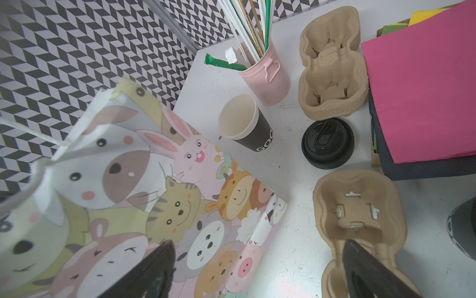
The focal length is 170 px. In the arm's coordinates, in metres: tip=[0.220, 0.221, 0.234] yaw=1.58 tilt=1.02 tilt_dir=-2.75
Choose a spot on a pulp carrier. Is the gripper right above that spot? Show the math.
Pulp carrier: pixel (386, 199)
Spot straight below the gripper: (324, 243)
Offset right in the picture: about 0.091 m
Offset up in the picture: about 0.048 m
Picture right, in the arm's axes = (cos(yaw), sin(yaw)) = (cos(1.58), sin(1.58)) = (-0.009, 1.000)
Picture up, in the arm's axes = (-sin(yaw), cos(yaw)) = (-1.000, -0.009)
Move = offset right * picture right + offset up * picture up = 0.091 * (-0.009, 1.000) + 0.048 * (-1.000, -0.009) = (-0.049, 0.091) m
Goal = tip + move = (0.220, 0.221) + (-0.049, 0.091) = (0.171, 0.312) m
Length of the move = sqrt((-0.049)^2 + 0.091^2) = 0.103 m
Lined up (within 0.02 m)? 0.103 >= 0.02, so no
